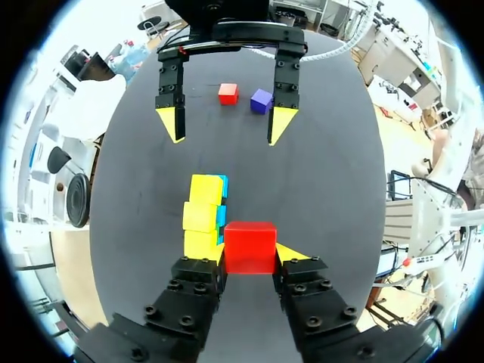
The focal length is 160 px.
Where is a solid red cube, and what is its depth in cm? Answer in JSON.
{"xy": [249, 246], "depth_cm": 9.4}
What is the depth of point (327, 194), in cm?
25.3
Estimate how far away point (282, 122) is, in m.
0.125
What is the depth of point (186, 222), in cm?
16.1
